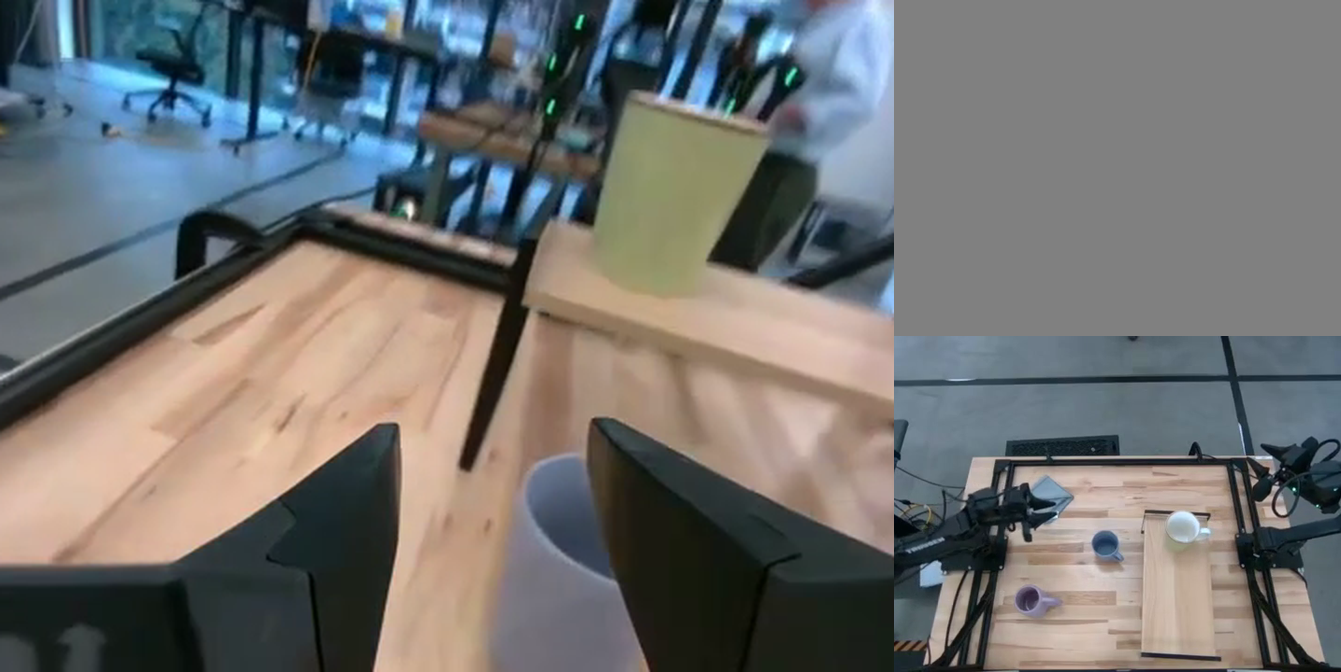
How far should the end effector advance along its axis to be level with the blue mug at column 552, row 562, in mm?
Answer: Roughly 112 millimeters.
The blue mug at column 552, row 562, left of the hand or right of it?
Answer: The answer is right.
